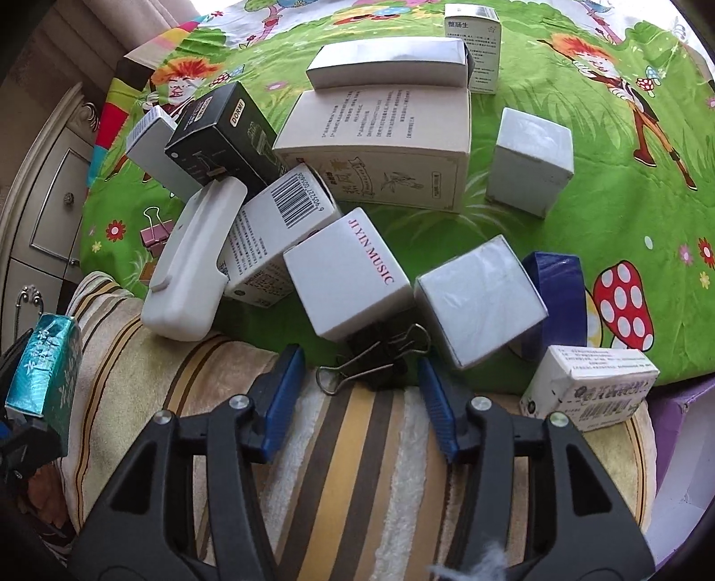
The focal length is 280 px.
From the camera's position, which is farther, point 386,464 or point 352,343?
point 352,343

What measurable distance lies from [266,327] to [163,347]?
0.064 meters

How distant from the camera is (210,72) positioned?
1.001 feet

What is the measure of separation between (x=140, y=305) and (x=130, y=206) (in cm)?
17.6

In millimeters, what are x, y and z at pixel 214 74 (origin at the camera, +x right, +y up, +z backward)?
(-233, 320, -297)

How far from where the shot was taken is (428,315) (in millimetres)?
112

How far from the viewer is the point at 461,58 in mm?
99

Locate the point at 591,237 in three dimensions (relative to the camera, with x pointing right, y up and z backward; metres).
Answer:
(0.138, 0.024, -0.121)

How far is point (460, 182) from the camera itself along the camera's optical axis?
0.118m

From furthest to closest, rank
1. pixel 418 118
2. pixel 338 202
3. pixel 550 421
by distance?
pixel 338 202
pixel 418 118
pixel 550 421

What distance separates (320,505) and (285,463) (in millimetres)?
21

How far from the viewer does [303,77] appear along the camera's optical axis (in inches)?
8.79

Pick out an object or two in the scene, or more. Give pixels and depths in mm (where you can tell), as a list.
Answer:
- white dresser (35, 200)
- black binder clip (380, 354): 120 mm
- black box (224, 135): 101 mm
- white plastic case (192, 269): 101 mm
- green cartoon cloth (626, 200)
- purple box (683, 448)

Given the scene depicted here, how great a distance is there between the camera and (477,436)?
6.5 centimetres

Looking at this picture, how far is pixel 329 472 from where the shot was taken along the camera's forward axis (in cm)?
8.0

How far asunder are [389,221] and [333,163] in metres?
0.046

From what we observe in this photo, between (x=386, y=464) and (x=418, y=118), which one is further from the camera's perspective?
(x=418, y=118)

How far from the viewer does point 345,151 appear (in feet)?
0.384
